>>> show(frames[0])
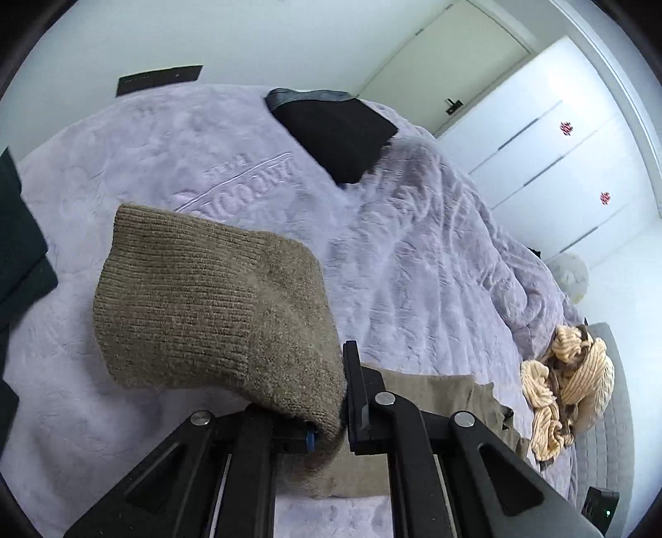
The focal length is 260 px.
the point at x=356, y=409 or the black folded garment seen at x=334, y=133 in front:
the point at x=356, y=409
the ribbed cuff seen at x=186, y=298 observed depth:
2.8 inches
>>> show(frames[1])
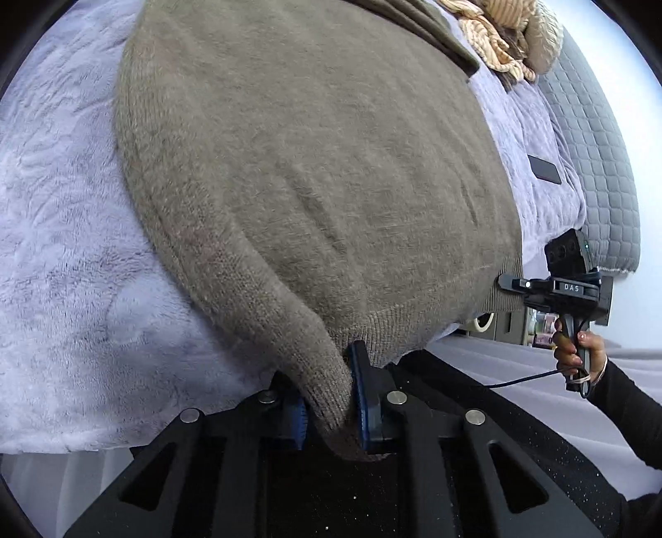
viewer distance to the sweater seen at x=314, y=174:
4.6 inches
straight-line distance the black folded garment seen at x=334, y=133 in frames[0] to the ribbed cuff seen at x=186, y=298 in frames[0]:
16.1 inches
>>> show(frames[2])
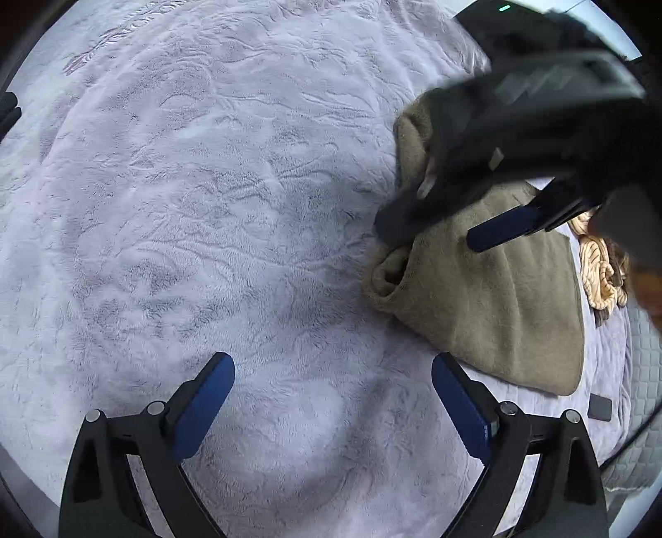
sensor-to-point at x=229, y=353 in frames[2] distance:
4.5 inches
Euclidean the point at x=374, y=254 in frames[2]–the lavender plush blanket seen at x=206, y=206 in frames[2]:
4.1 inches
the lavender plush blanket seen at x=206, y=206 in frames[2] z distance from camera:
4.9 inches
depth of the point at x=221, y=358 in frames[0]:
2.7 inches
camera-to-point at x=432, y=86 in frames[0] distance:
69.4 inches
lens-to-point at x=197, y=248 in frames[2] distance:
4.7 inches
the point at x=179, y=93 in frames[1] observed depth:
3.1 inches
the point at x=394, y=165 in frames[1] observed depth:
5.7 inches
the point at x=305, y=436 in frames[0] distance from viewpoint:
2.5 inches
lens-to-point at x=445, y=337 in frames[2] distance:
6.3 inches
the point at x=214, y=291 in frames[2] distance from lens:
4.7 inches
